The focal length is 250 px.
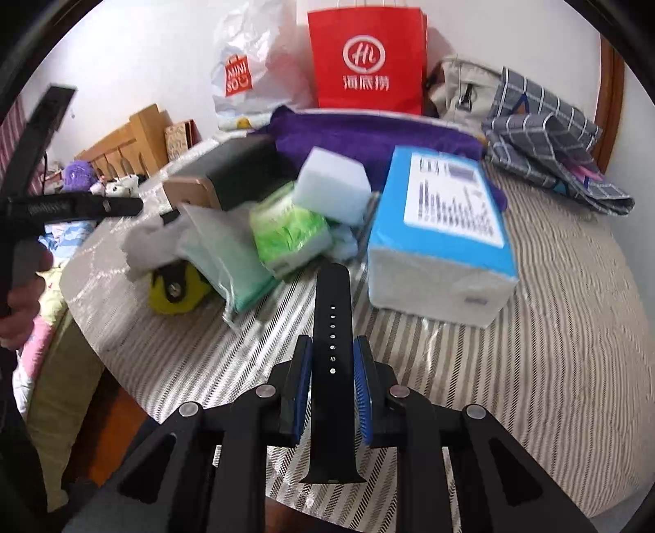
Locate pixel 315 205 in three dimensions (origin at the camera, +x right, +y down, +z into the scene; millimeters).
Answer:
(-12, -50, 168)

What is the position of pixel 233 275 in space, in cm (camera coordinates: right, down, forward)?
(-6.8, -0.2, 16.2)

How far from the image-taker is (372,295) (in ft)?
0.538

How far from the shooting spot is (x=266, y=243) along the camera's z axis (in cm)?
18.3

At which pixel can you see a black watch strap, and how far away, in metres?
[333,328], 0.129 metres

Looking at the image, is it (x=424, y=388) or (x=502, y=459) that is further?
(x=424, y=388)

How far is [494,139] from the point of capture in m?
0.296

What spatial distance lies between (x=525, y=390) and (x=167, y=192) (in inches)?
14.76

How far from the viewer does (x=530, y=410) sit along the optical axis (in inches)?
4.49

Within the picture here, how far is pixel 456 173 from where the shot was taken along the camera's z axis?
0.596ft

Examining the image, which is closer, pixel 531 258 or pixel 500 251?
pixel 500 251

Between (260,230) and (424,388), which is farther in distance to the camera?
(260,230)

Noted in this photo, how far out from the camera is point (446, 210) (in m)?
0.146

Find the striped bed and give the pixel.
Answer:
[553,349]

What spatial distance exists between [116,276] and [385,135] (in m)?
0.460

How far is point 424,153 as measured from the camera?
21.0 centimetres

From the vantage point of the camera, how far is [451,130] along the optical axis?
0.338m

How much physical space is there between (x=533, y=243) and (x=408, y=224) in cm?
18.9

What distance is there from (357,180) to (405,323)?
0.107 m
